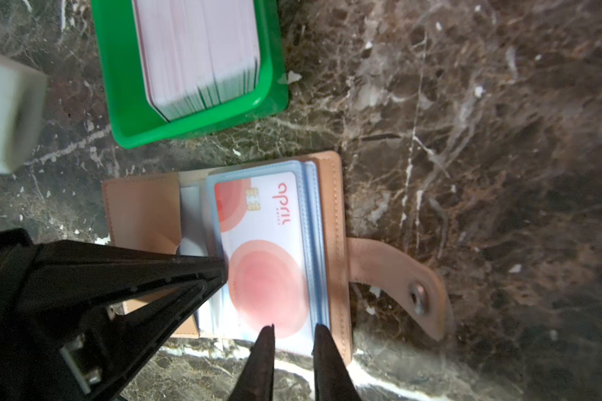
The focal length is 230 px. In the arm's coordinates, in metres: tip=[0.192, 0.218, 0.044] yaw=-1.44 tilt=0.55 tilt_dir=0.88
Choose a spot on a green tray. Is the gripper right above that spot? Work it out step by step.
Green tray: at (140, 127)
Spot straight below the gripper: (312, 307)
Error right in the image ≈ -0.089 m
Error up in the image ≈ 0.087 m
Image right, in the arm's axes = (cos(yaw), sin(yaw)) = (cos(-1.44), sin(-1.44)) = (0.130, -0.991)
Image up, in the arm's axes = (-sin(yaw), cos(yaw)) = (0.991, 0.130)
Move = error right * image right + error up * image up = -0.089 * (0.130, -0.991) + 0.087 * (0.991, 0.130) = (0.075, 0.100) m
Target = tip + move = (0.192, 0.218) + (0.075, 0.100) = (0.267, 0.318) m
Length of the move = sqrt(0.075^2 + 0.100^2) = 0.125 m
Lined up (within 0.02 m)? 0.125 >= 0.02, so no
